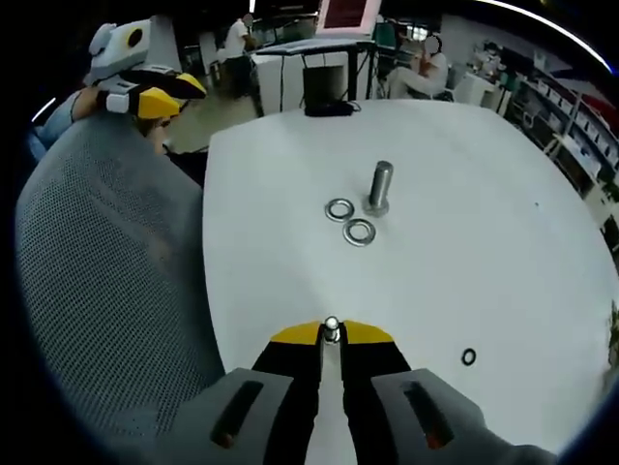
Tell me how far into the scene pixel 295,71 sits, measured from the camera.
Options: 0.849 m | 1.452 m | 2.483 m
1.452 m
Is the gap between the camera and pixel 324,364 smaller than 0.078 m?
Options: No | Yes
No
delta depth pixel 363,114 vs pixel 340,190?
Options: 0.308 m | 0.614 m | 0.154 m
0.154 m
What depth would a depth sensor at the camera report for pixel 275,294?
Options: 0.193 m | 0.100 m | 0.372 m
0.193 m
What's the camera depth reading for pixel 195,367?
Options: 0.146 m | 0.331 m | 0.220 m
0.146 m
